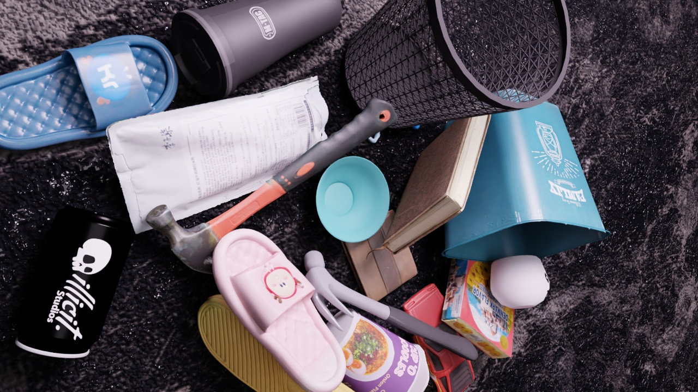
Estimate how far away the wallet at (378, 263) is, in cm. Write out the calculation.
Edge pixels: (388, 211), (415, 275)
Real size parallel to the image plane ≈ 10.7 cm
Size in the image = √((415 - 388)² + (275 - 211)²) = 69 px
Focal length ≈ 500 px
Depth = focal length · real size / size in the image = 500 · 10.7 / 69 = 77.5 cm
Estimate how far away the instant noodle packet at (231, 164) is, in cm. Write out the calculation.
Edge pixels: (118, 177), (329, 114)
Real size parallel to the image plane ≈ 27.5 cm
Size in the image = √((329 - 118)² + (177 - 114)²) = 220 px
Depth = focal length · real size / size in the image = 500 · 27.5 / 220 = 62.5 cm
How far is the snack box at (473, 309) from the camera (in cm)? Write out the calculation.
Edge pixels: (487, 262), (488, 355)
Real size parallel to the image plane ≈ 15.6 cm
Size in the image = √((488 - 487)² + (355 - 262)²) = 93 px
Depth = focal length · real size / size in the image = 500 · 15.6 / 93 = 83.9 cm
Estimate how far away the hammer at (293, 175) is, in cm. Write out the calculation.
Edge pixels: (155, 230), (395, 111)
Real size parallel to the image plane ≈ 34.0 cm
Size in the image = √((395 - 155)² + (230 - 111)²) = 268 px
Depth = focal length · real size / size in the image = 500 · 34.0 / 268 = 63.4 cm
